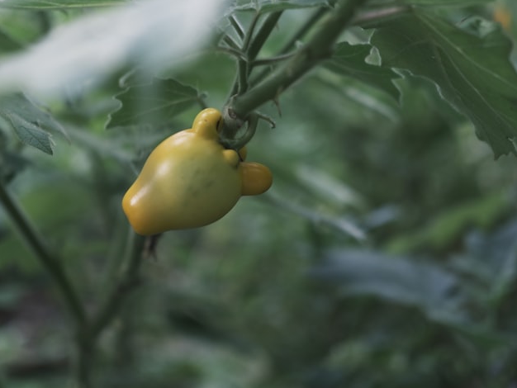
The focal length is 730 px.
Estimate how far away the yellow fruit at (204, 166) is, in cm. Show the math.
Endpoints: (136, 232), (242, 150)
Actual size: about 6.9 cm
Size in the image = sqrt((242 - 136)^2 + (232 - 150)^2) = 134 px
Depth = focal length * actual size / size in the image = 730 * 6.9 / 134 = 37.6 cm
